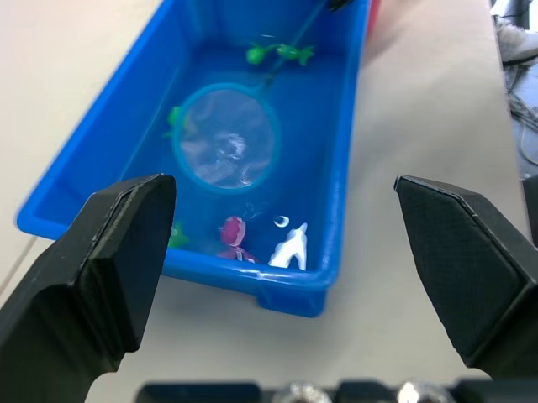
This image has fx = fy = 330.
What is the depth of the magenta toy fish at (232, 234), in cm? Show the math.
Physical span ≈ 2.0 cm
Endpoints: (229, 244), (238, 217)
Span in the image = sqrt((238 - 229)^2 + (244 - 217)^2) = 28 px
Depth = focal length * physical span / span in the image = 330 * 2.0 / 28 = 23.6 cm
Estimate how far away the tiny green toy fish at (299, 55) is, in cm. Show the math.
Physical span ≈ 3.3 cm
Endpoints: (278, 54), (311, 56)
Span in the image = sqrt((311 - 278)^2 + (56 - 54)^2) = 33 px
Depth = focal length * physical span / span in the image = 330 * 3.3 / 33 = 33.0 cm
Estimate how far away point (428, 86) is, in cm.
34.1
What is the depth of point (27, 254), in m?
0.257
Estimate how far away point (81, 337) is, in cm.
6.0
